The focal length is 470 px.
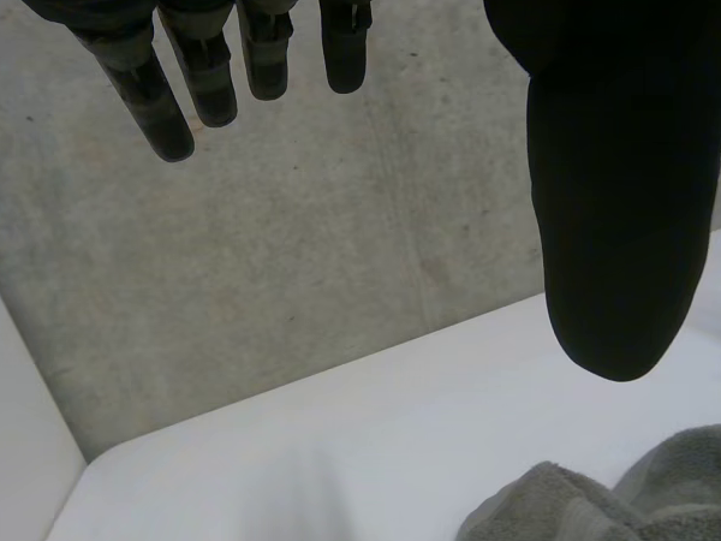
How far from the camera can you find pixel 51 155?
2.013 ft

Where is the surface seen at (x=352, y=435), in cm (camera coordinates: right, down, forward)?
(-1.0, 20.4, 58.1)

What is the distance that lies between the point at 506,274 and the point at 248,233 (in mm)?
429

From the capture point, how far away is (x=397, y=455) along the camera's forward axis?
0.527 meters

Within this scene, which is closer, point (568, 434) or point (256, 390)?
point (568, 434)

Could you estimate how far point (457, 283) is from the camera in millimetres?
781

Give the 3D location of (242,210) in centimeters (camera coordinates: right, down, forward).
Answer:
(-17.0, -8.6, 68.1)

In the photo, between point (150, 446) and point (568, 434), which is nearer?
point (568, 434)

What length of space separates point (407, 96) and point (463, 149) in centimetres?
11.9

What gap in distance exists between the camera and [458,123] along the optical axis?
2.372 feet

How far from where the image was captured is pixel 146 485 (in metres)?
0.596

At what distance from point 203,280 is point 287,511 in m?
0.346

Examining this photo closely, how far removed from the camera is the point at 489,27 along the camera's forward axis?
2.303 ft

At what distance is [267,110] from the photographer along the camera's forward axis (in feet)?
2.164

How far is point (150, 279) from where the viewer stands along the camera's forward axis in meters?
0.673

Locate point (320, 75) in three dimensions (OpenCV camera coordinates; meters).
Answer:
(-0.057, -0.275, 0.663)

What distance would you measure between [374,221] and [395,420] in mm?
297

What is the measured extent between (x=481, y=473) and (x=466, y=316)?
35.7 centimetres

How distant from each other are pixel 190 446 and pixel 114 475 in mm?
104

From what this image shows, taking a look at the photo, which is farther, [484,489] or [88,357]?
[88,357]

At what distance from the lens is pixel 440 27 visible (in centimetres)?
68.7
